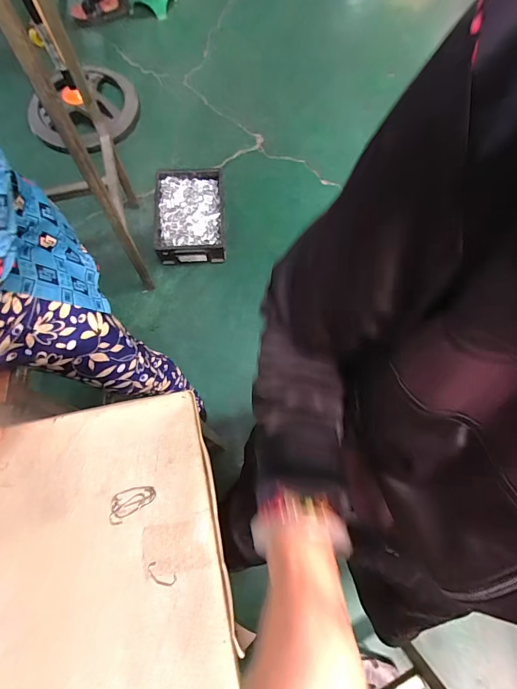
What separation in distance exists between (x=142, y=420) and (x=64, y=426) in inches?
3.46

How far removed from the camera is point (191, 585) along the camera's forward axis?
1.211ft

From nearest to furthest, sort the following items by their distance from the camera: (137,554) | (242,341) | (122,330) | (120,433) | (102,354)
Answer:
(137,554) < (120,433) < (102,354) < (122,330) < (242,341)

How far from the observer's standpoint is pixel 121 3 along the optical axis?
164.3 centimetres

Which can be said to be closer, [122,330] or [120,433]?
[120,433]

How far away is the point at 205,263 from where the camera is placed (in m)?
1.33

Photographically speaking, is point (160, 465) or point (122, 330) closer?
point (160, 465)

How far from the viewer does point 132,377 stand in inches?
28.56

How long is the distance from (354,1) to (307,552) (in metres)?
2.60

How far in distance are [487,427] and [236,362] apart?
1081 millimetres

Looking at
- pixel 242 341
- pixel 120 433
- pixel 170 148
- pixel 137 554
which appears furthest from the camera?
pixel 170 148

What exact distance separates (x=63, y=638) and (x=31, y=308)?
1.390 ft

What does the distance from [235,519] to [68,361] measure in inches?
15.39

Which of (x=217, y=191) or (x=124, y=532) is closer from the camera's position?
(x=124, y=532)

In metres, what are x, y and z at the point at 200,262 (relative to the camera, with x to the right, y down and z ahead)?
(-0.212, -0.298, 1.330)

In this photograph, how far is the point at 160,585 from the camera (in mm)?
369

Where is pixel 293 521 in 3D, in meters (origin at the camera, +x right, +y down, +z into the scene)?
(0.022, 0.111, 0.228)

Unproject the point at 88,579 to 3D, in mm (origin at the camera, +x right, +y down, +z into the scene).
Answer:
(-171, 237, 368)

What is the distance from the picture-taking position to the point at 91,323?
2.039 ft

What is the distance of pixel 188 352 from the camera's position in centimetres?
124.3

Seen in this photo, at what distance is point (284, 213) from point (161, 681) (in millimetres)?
1431

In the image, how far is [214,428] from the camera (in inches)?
45.09

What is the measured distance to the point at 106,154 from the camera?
3.638 ft
